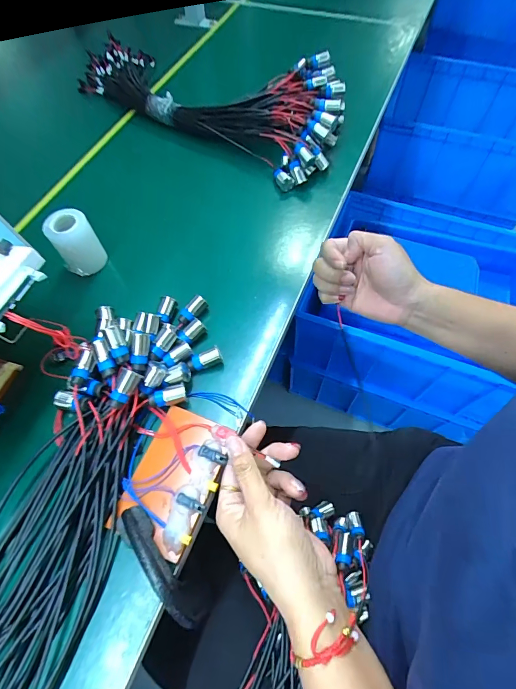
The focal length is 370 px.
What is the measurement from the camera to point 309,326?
2.515ft

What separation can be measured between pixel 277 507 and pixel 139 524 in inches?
4.58

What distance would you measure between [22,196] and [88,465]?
73.8 cm

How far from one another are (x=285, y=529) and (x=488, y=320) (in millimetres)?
295

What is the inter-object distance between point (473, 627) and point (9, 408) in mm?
427

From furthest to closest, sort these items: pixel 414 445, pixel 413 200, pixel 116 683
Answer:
pixel 413 200
pixel 414 445
pixel 116 683

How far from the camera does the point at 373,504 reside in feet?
1.475

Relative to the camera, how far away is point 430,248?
86.1 centimetres

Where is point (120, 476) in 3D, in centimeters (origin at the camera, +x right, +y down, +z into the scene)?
(-12.2, 11.6, 32.4)

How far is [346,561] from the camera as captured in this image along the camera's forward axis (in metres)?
0.383

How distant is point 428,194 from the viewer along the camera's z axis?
1195 mm

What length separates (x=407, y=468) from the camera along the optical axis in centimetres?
46.6

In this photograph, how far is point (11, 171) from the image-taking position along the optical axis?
30.76 inches

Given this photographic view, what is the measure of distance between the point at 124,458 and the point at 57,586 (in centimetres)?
10.5

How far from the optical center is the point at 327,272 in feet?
1.336

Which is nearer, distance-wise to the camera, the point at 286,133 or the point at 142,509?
the point at 142,509

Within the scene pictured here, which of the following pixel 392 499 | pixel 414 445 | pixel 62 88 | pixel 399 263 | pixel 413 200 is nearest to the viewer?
pixel 399 263

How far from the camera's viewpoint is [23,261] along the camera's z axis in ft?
1.030

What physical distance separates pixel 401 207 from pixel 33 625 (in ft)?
3.314

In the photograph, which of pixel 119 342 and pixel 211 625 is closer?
pixel 119 342

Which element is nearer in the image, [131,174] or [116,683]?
[116,683]

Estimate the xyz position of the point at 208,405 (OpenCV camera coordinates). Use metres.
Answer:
(-0.050, 0.061, 0.372)

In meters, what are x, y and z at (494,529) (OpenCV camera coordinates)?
(0.134, 0.104, 0.207)
